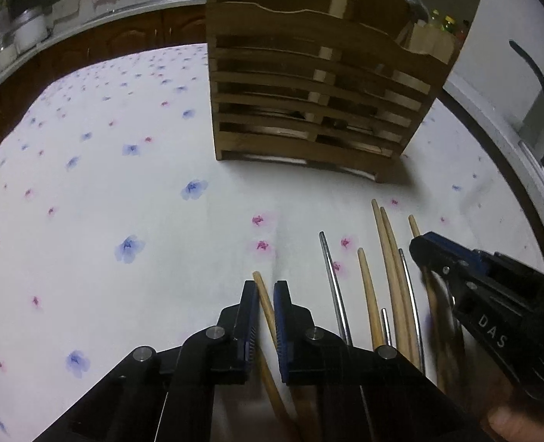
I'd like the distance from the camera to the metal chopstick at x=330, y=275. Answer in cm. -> 13.5
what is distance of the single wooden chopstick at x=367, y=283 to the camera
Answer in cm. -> 13.5
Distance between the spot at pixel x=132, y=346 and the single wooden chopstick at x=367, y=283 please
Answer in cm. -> 14.0
